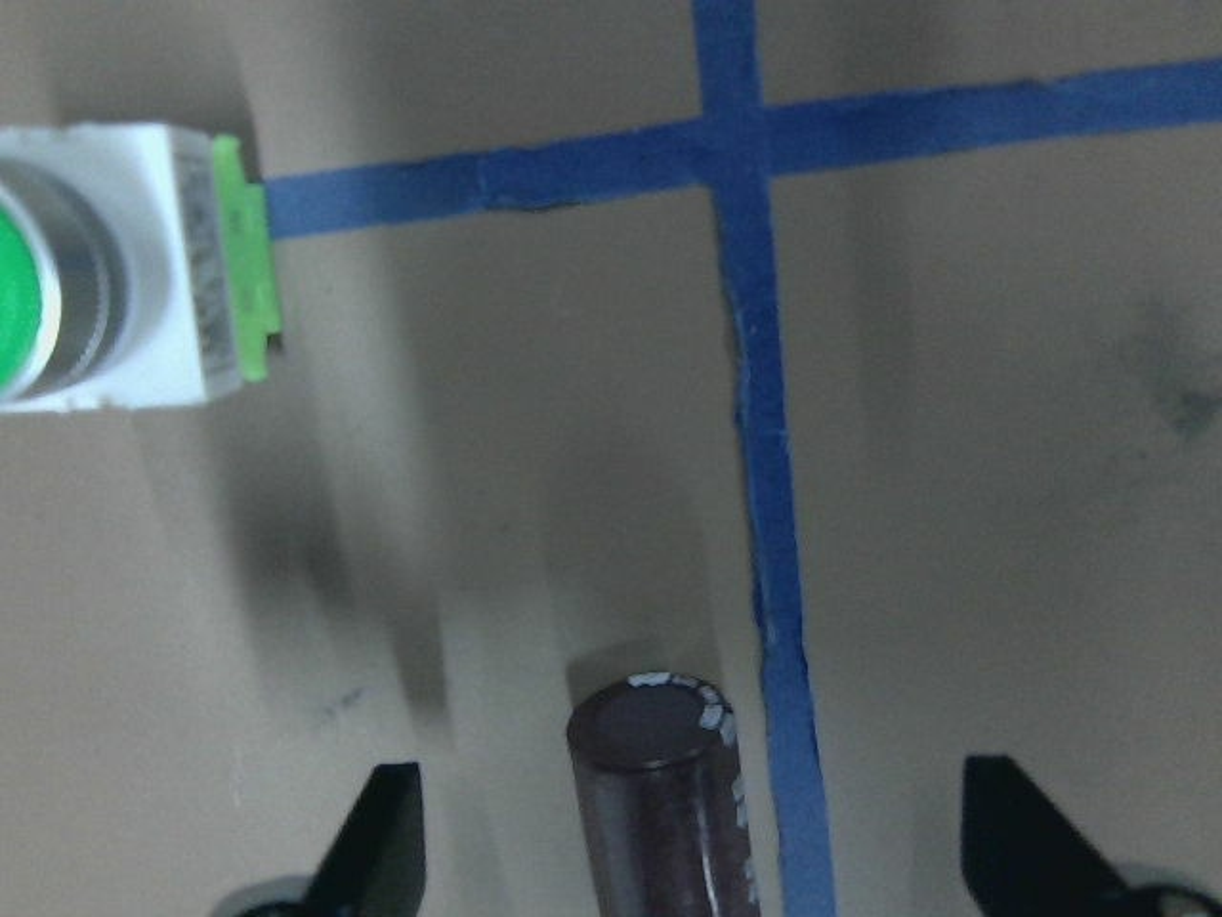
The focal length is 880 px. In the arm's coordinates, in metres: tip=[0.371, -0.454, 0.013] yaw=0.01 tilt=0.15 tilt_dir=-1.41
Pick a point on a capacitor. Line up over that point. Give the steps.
Capacitor: pixel (655, 736)
Spot straight below the gripper: (684, 778)
Offset right in the picture ~ -0.005 m
Offset up in the picture ~ 0.012 m
Picture right, in the arm's axes = (cos(yaw), sin(yaw)) = (cos(0.01), sin(0.01)) = (1.000, 0.010)
Picture up, in the arm's axes = (-sin(yaw), cos(yaw)) = (-0.010, 1.000)
Move = offset right * picture right + offset up * picture up = -0.005 * (1.000, 0.010) + 0.012 * (-0.010, 1.000) = (-0.005, 0.012) m
Target = tip + move = (0.371, -0.454) + (-0.005, 0.012) = (0.366, -0.442) m
Length of the move = sqrt((-0.005)**2 + 0.012**2) = 0.013 m
Lined up already (within 0.02 m)? 0.013 < 0.02, so yes
